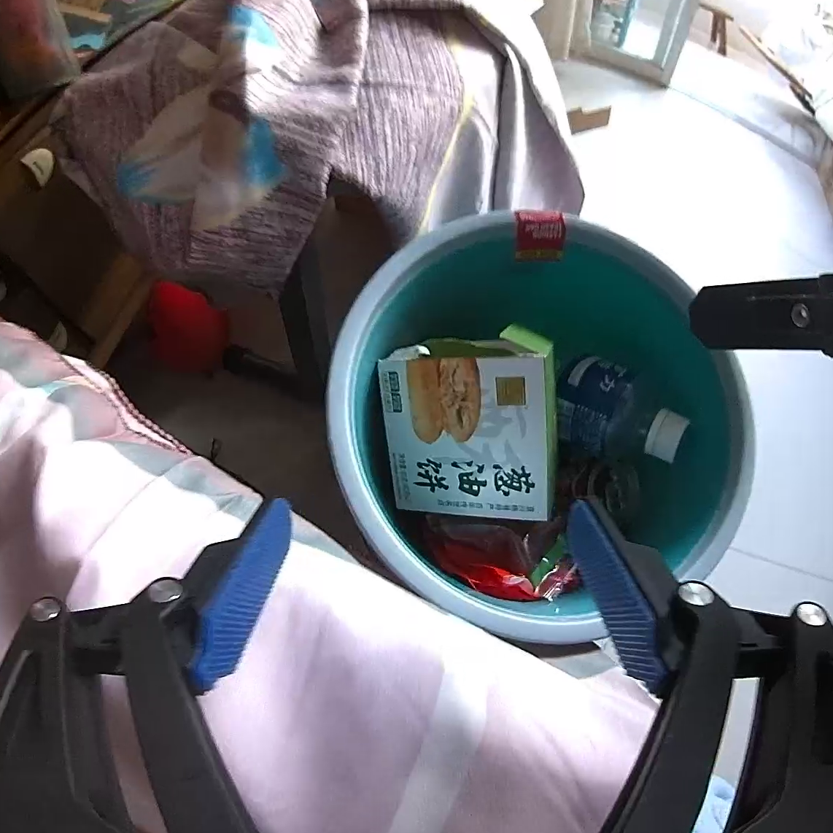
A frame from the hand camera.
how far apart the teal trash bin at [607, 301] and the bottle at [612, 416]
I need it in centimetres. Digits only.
8.0
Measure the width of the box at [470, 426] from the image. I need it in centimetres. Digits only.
9.6
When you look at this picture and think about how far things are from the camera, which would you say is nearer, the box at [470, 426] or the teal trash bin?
box
